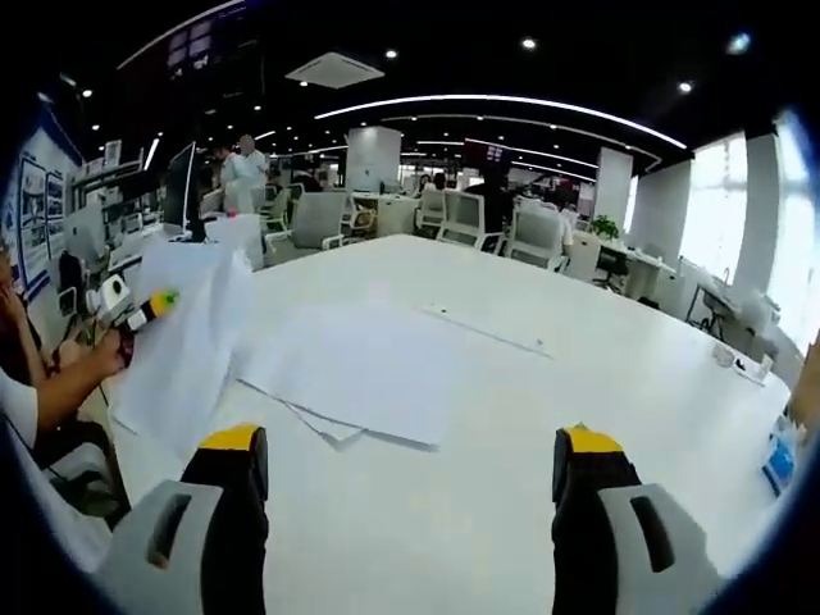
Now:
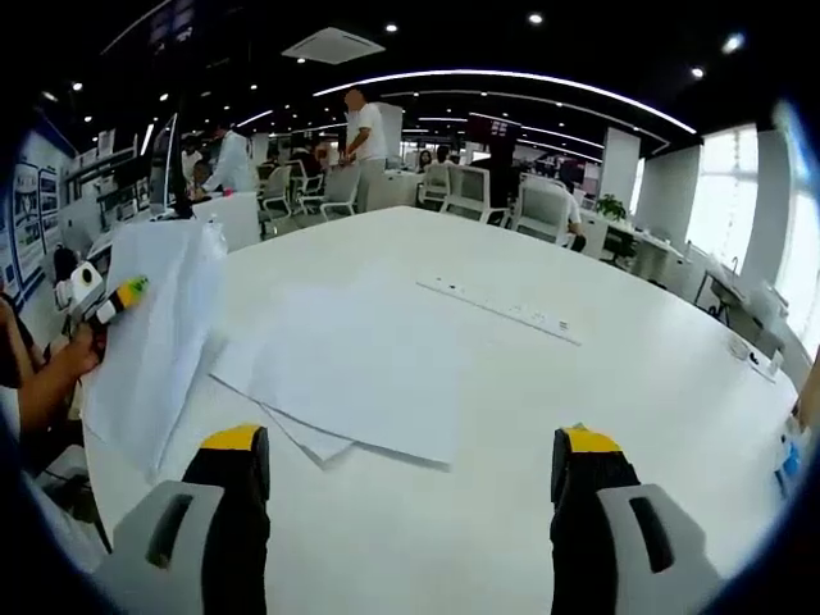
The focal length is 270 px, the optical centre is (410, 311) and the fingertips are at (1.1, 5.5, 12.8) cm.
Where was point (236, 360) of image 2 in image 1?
[261, 365]
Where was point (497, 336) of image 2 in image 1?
[486, 353]
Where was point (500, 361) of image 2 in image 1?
[488, 373]
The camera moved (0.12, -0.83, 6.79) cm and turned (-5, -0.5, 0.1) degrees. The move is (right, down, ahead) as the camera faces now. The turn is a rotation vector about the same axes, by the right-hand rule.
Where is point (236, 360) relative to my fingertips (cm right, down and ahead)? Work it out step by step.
In image 1: (261, 365)
Lens distortion: too large to triangulate
Depth ≈ 26.7 cm
Right of the camera ≈ -20.5 cm
Down from the camera ≈ 5.8 cm
Offset = (right, down, depth) - fingertips = (-20.5, 5.8, 26.7) - (1.1, 5.5, 12.8) = (-21.6, 0.3, 13.9) cm
Is that point where the fingertips would close? no
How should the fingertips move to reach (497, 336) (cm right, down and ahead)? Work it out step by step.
In image 1: (486, 353)
Lens distortion: small
Corrected for the turn = (486, 353) rotated by (5, 0.5, -0.1) degrees = (488, 329)
Shift in x = 488 - 497 = -9 px, too small to triangulate
Depth ≈ 35.3 cm
Right of the camera ≈ 11.9 cm
Down from the camera ≈ 3.4 cm
Offset = (right, down, depth) - fingertips = (11.9, 3.4, 35.3) - (1.1, 5.5, 12.8) = (10.8, -2.1, 22.5) cm
Is that point where the fingertips would close? no
